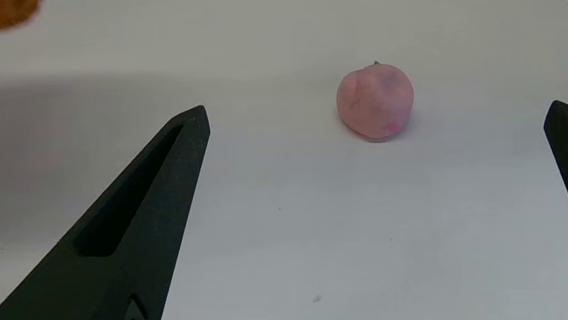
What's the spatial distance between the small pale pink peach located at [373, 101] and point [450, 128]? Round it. 8 centimetres.
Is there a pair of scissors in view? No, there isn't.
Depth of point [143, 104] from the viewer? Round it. 45 centimetres.
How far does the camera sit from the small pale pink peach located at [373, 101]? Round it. 36 centimetres.
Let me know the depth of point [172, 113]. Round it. 44 centimetres.
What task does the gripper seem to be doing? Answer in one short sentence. The open gripper seems to be approaching a round, fruit-like object to pick it up.
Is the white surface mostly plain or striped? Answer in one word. Plain
